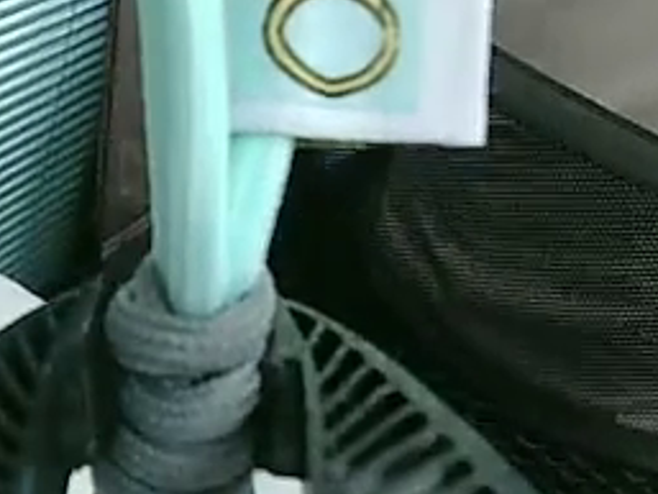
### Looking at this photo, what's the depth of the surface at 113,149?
5.0 ft.

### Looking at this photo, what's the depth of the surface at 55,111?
4.6 ft.

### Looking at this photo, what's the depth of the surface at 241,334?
0.4 ft.

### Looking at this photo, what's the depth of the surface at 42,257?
5.2 ft.

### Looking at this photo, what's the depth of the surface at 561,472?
2.8 ft.

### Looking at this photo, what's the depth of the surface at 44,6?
4.2 ft.

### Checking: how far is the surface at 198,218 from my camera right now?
0.4 ft.

